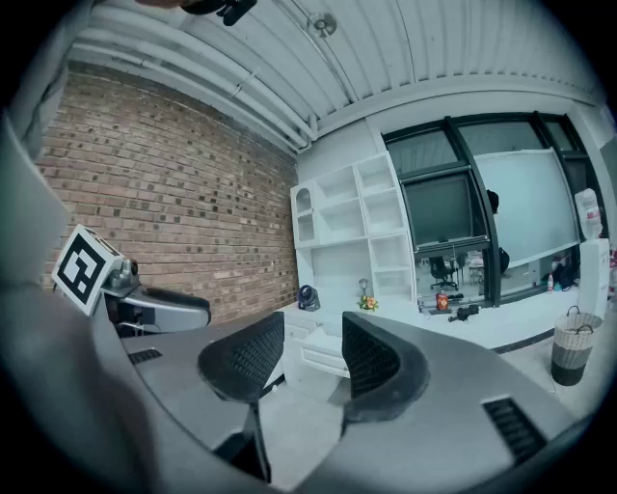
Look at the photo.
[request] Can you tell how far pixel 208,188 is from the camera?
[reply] 911 millimeters
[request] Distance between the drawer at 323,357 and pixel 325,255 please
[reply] 1092 millimeters
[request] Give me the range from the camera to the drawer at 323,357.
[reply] 585 millimeters
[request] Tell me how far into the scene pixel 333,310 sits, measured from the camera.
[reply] 1006 millimeters
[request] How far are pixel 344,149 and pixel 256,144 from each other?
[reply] 1005 millimeters
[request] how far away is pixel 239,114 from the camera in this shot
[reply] 1098 millimeters
